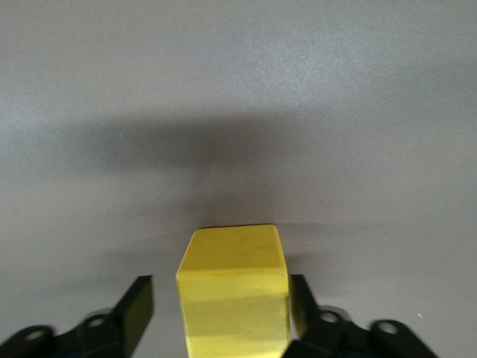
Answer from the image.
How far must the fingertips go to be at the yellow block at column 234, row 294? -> 3 cm
